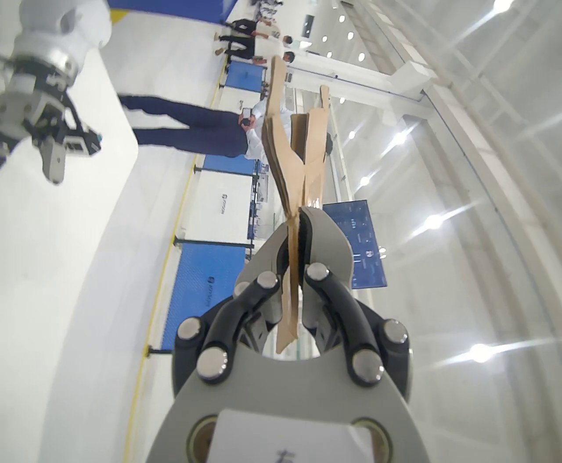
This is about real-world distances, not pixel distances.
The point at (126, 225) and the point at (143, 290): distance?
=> It comes to 94.6cm.
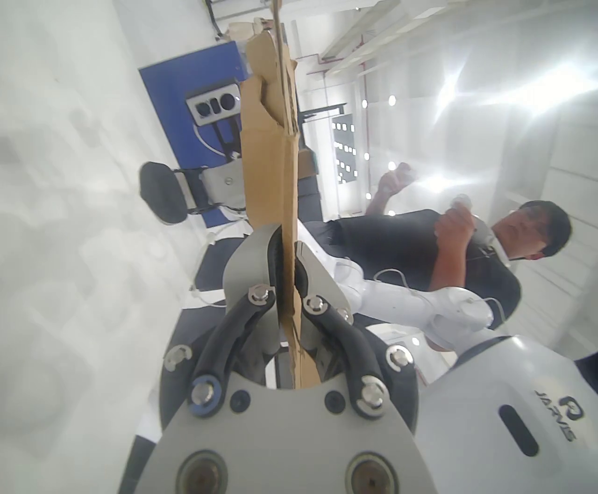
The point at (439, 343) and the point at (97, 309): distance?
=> It comes to 65.7cm.
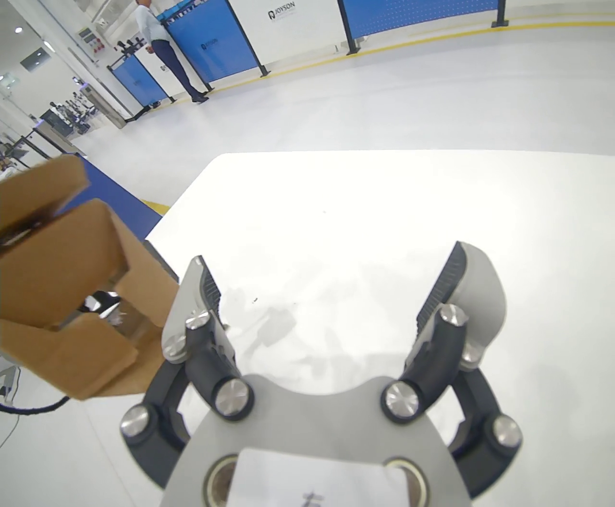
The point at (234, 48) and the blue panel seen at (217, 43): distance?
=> It comes to 28.4cm.
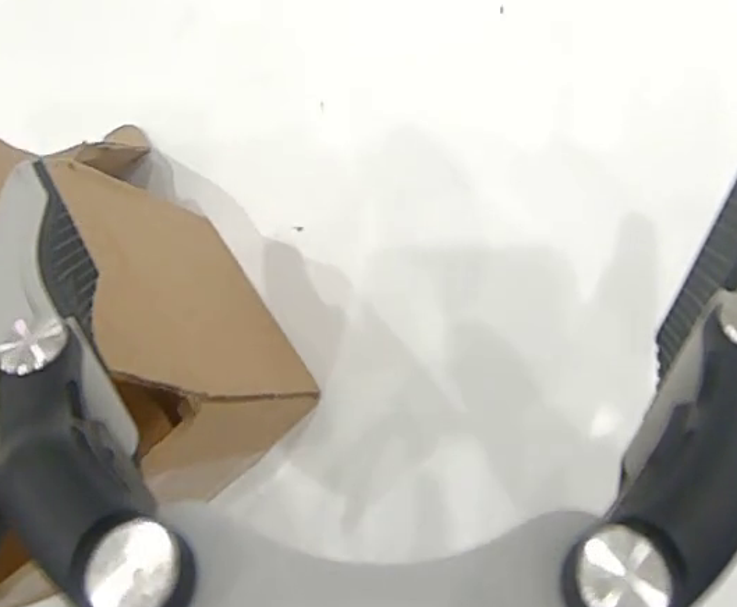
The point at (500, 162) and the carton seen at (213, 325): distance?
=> It comes to 11.0cm.
